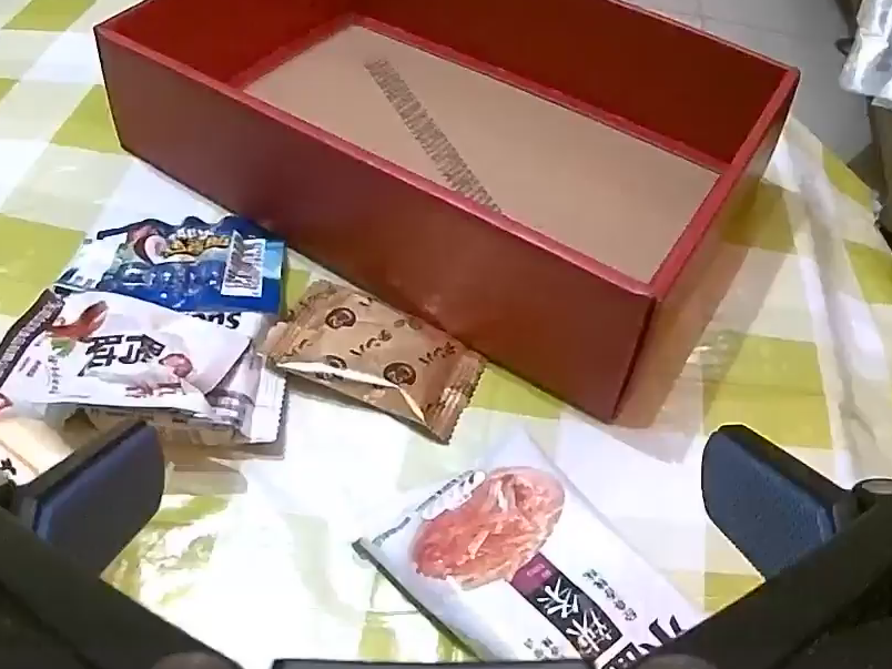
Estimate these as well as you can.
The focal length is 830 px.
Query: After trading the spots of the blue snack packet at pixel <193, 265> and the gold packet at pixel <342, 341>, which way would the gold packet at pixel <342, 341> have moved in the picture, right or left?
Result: left
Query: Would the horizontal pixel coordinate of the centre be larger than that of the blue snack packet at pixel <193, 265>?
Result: yes
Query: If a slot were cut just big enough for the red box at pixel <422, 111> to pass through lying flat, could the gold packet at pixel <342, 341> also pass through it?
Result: yes
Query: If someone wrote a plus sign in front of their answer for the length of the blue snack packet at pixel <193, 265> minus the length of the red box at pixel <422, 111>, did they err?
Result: yes
